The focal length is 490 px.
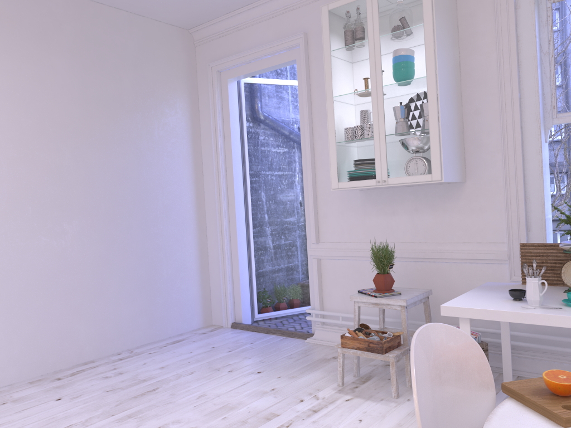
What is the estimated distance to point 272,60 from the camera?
437 cm

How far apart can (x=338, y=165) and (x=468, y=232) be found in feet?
3.23

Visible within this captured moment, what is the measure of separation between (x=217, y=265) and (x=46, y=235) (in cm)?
166

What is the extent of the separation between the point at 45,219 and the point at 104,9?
184cm

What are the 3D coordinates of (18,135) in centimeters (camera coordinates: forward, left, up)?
(359, 194, 57)

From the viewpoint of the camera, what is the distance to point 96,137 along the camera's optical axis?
4059 millimetres

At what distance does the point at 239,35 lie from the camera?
14.9 ft

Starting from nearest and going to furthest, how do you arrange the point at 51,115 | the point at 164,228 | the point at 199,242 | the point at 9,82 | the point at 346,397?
the point at 346,397 → the point at 9,82 → the point at 51,115 → the point at 164,228 → the point at 199,242

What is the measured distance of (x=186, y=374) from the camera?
3484mm

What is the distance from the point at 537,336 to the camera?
3012 millimetres

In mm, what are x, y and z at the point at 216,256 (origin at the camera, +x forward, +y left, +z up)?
(4883, 686, -421)

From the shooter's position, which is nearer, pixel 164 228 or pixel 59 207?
pixel 59 207

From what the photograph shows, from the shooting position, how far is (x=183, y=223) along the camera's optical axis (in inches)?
186

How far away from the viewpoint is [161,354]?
4015mm

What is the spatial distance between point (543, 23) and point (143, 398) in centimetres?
342

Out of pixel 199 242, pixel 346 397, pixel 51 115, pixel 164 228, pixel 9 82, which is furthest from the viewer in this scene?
pixel 199 242

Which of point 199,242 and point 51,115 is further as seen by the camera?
point 199,242

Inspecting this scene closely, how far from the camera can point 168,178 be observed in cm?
461

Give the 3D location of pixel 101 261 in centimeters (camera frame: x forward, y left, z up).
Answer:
(405, 151, -39)

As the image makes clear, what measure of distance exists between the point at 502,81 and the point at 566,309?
61.9 inches

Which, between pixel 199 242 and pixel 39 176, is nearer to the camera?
pixel 39 176

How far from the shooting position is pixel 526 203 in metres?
3.11

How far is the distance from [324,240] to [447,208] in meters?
1.06
